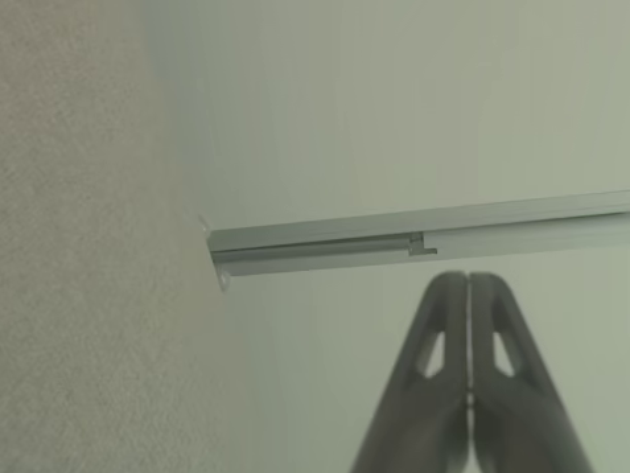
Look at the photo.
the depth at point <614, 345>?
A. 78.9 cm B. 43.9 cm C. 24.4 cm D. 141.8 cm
A
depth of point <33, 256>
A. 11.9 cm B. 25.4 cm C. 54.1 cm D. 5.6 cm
B
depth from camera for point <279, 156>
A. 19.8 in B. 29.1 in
B
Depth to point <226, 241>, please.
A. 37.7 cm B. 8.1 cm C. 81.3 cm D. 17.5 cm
C
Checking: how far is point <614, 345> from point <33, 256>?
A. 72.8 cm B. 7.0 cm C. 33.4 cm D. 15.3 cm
A
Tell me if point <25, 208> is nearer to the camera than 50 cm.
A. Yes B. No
A
